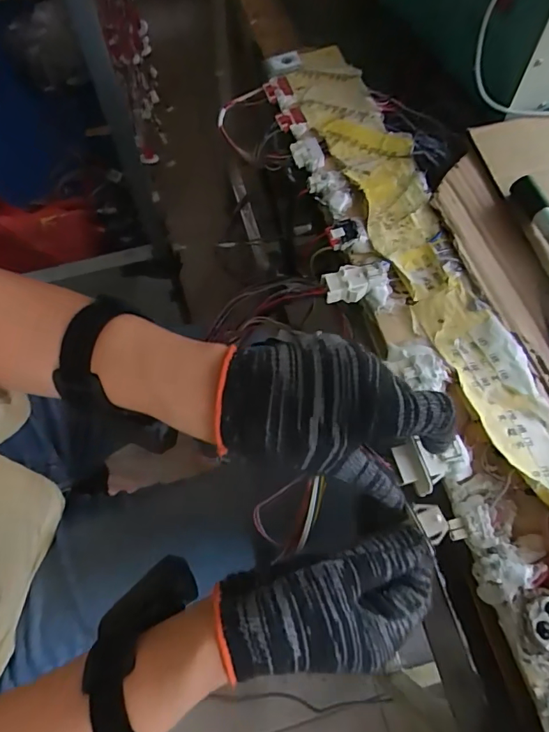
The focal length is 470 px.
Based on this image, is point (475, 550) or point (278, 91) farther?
point (278, 91)

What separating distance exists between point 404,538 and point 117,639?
186 millimetres

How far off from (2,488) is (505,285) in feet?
1.465

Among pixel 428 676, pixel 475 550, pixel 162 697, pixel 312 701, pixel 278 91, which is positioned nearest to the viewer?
pixel 162 697

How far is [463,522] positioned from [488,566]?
0.027 metres

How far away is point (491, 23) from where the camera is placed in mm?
397

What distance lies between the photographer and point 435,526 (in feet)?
0.916

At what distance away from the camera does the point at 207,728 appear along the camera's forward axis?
0.870 meters

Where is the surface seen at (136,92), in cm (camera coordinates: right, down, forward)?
(-25.2, -50.2, 85.4)

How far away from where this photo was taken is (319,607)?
24.6 cm

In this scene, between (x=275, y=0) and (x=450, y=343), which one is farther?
(x=275, y=0)

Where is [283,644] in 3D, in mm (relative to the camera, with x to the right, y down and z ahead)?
(4, 145, 243)

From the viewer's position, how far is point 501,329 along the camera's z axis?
339 millimetres

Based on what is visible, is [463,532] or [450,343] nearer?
[463,532]

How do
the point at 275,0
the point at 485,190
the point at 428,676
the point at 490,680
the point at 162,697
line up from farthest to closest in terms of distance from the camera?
the point at 428,676
the point at 275,0
the point at 485,190
the point at 490,680
the point at 162,697

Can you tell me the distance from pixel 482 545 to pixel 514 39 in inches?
16.14

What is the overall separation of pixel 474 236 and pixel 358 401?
222 millimetres

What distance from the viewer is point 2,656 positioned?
394 millimetres

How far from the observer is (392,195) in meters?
0.397

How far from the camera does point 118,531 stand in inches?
17.39

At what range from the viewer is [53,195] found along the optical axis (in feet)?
4.447

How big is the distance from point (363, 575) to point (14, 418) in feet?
1.179

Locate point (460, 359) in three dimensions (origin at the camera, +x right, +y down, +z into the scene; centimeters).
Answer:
(13.2, -0.5, 33.0)
